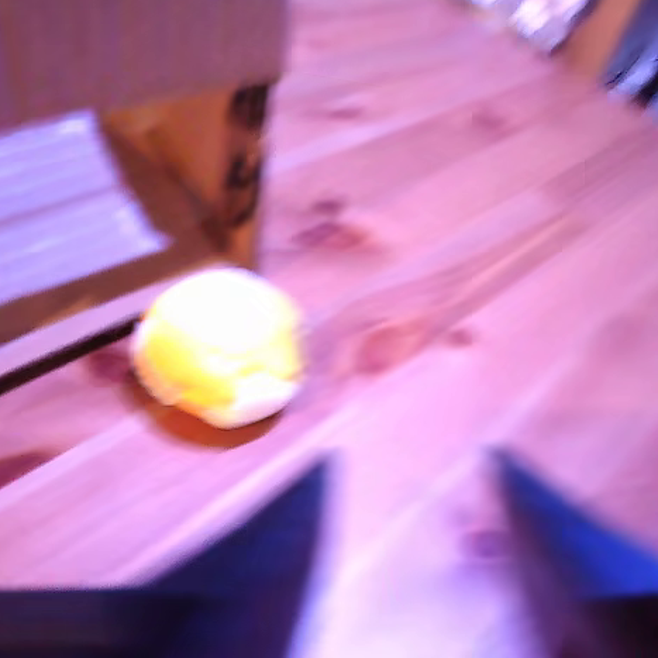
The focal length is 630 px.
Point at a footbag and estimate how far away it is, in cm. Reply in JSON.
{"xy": [220, 344], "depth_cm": 21.2}
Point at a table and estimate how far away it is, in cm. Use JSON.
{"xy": [567, 292], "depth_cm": 34.0}
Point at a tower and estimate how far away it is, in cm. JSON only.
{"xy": [99, 65], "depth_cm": 18.1}
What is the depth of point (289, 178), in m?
0.356
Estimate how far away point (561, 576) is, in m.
0.080
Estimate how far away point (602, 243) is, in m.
0.380
